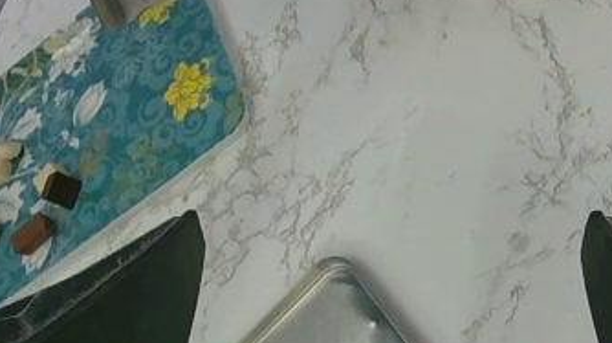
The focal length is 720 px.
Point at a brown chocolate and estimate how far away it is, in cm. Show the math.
Position in the image: (37, 230)
Edge pixels: (15, 249), (50, 219)
Size in the image = sqrt((50 - 15)**2 + (249 - 219)**2) = 46 px
Real size ~ 3.9 cm
Depth = focal length * real size / size in the image = 720 * 3.9 / 46 = 61.0 cm
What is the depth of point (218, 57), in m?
0.626
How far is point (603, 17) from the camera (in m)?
0.484
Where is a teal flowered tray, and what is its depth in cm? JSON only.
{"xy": [127, 105], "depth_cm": 65.2}
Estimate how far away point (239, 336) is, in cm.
50.0
